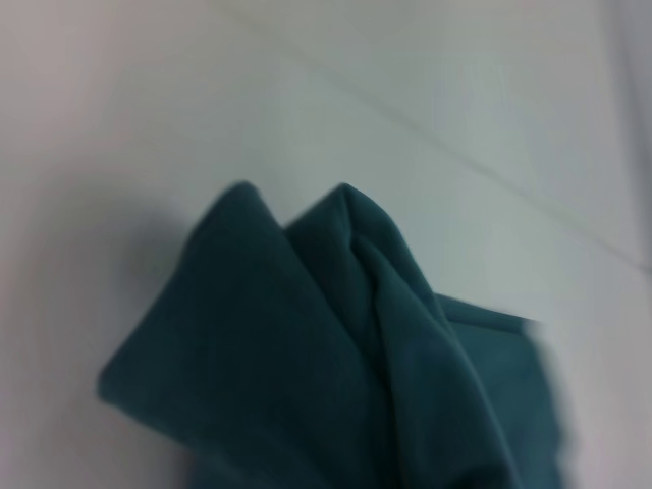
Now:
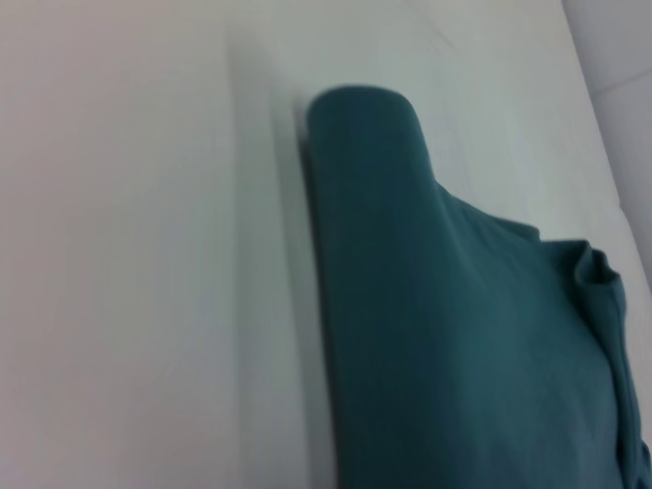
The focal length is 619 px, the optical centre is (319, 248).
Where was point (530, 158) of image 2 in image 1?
[572, 257]
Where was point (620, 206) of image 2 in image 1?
out of view
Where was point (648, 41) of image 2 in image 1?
out of view
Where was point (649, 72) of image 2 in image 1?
out of view
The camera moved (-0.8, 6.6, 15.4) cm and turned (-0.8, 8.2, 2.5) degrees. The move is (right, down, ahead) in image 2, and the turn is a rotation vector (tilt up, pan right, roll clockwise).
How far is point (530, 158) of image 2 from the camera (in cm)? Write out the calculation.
Same point in image 1: (572, 257)
Lens distortion: small
With the camera's turn undone = (572, 257) rotated by (0.8, -8.2, -2.5) degrees = (474, 239)
Shift in y = 239 − 158 = 81 px
Pixels from centre = 239 − 248 = -9 px
Depth = (focal length × move down − pixels from centre × move ahead) ÷ shift = (619 × 6.6 − (-9) × 15.4) ÷ 81 = (4085.4 − (-138.6)) ÷ 81 = 4224 ÷ 81 = 52.1 cm
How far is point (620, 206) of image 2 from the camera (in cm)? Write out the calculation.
Same point in image 1: out of view, so can't triangulate
Depth ≈ 81.3 cm
